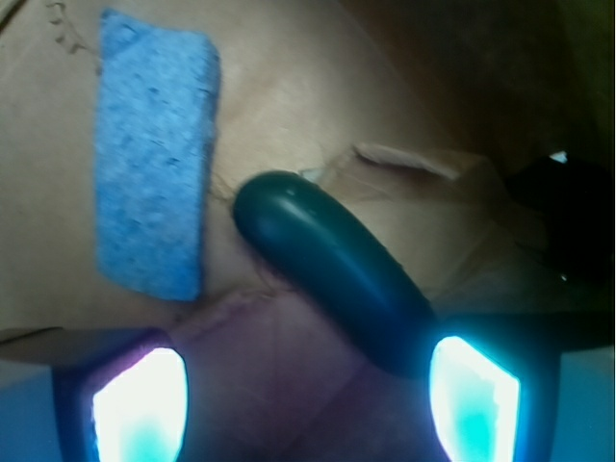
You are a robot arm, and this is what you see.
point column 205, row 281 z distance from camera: 0.111m
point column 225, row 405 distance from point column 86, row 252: 0.070m
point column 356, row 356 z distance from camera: 0.111m
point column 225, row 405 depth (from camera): 0.108m
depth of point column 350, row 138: 0.114m
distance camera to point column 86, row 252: 0.103m
